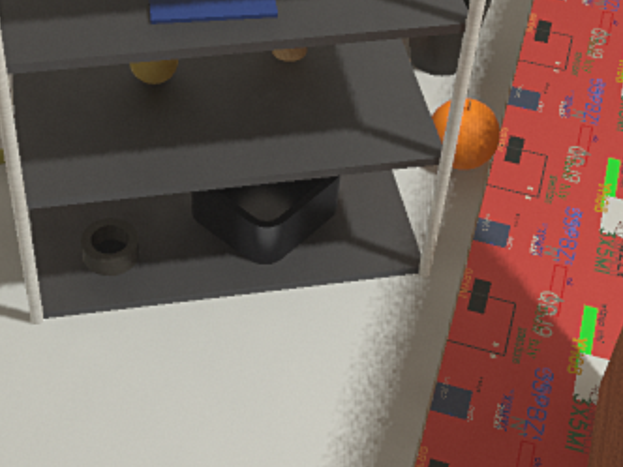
please estimate depth for the spot at pixel x=83, y=314
Give it in mm. Reply in plain English.
Maybe 1043 millimetres.
From this vantage point, how far off is the spot at pixel x=55, y=130, in mm? Reply in plain English.
About 978 millimetres from the camera.
what depth is the spot at pixel x=235, y=160 at
Give it in mm. Reply in plain English.
Looks like 968 millimetres.
How far is the spot at pixel x=199, y=233 to the spot at pixel x=235, y=160, in mm? Reply in plain English.
I'd say 145 millimetres.
Camera distance of the spot at pixel x=370, y=239, in mm? Reply in plain English.
Roughly 1104 millimetres from the viewpoint.
